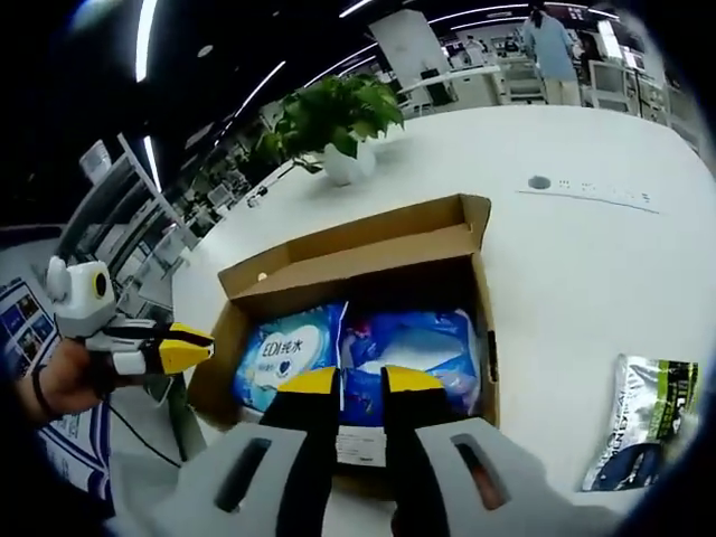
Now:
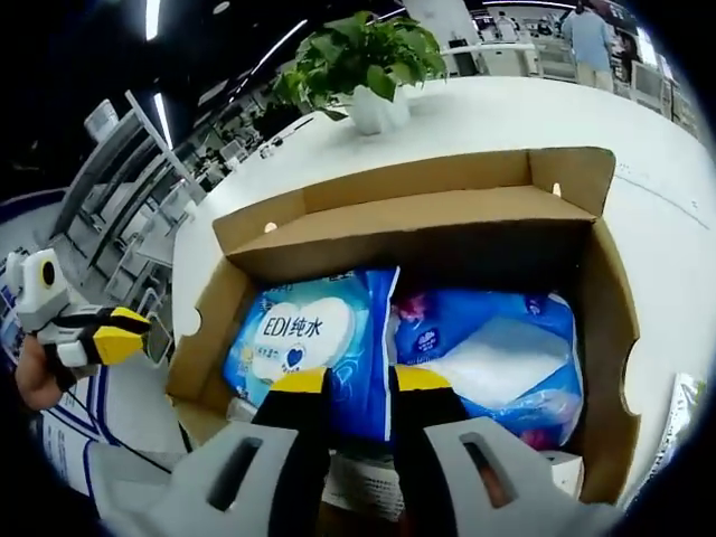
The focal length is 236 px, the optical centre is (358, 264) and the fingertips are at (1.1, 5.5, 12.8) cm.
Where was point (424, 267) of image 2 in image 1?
[369, 299]
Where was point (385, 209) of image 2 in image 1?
[344, 259]
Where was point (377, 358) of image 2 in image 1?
[334, 363]
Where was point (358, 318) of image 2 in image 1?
[325, 337]
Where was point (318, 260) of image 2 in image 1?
[297, 299]
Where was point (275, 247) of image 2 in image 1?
[268, 293]
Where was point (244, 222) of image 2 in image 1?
[243, 272]
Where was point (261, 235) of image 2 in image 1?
[256, 283]
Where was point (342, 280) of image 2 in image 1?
[314, 312]
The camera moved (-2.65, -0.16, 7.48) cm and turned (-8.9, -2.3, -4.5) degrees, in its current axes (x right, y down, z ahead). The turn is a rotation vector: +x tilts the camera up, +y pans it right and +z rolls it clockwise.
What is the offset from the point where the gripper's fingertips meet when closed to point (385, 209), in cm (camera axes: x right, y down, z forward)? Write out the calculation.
Same point in image 1: (344, 259)
Lens distortion: small
Without the rotation = (344, 259) rotated by (8.9, 2.3, 4.5) degrees = (355, 221)
Disparity in x = 355 - 385 = -30 px
Pixels from centre = 355 - 358 = -3 px
Depth = (focal length * move right - pixels from centre * move ahead) / disparity = (236 * (-2.65) - (-3) * 7.48) / (-30) = (-625.4 - (-22.44)) / (-30) = -602.96 / (-30) = 20.1 cm
Right of the camera = (x - centre x) * depth / focal length = (385 - 358) * 20.1 / 236 = 2.3 cm
Down from the camera = (y - centre y) * depth / focal length = (209 - 264) * 20.1 / 236 = -4.7 cm
From the fingertips = (right, down, depth) - fingertips = (2.3, -4.7, 20.1) - (1.1, 5.5, 12.8) = (1.2, -10.2, 7.3) cm
Between the fingers? no
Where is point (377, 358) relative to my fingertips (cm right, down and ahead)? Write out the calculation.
Same point in image 1: (334, 363)
Lens distortion: small
Without the rotation = (334, 363) rotated by (8.9, 2.3, 4.5) degrees = (339, 320)
Disparity in x = 339 - 377 = -38 px
Pixels from centre = 339 - 358 = -19 px
Depth = (focal length * move right - pixels from centre * move ahead) / disparity = (236 * (-2.65) - (-19) * 7.48) / (-38) = (-625.4 - (-142.12)) / (-38) = -483.28 / (-38) = 12.7 cm
Right of the camera ~ 1.1 cm
Down from the camera ~ 5.4 cm
From the fingertips = (right, down, depth) - fingertips = (1.1, 5.4, 12.7) - (1.1, 5.5, 12.8) = (0.0, -0.1, -0.1) cm
Between the fingers? yes
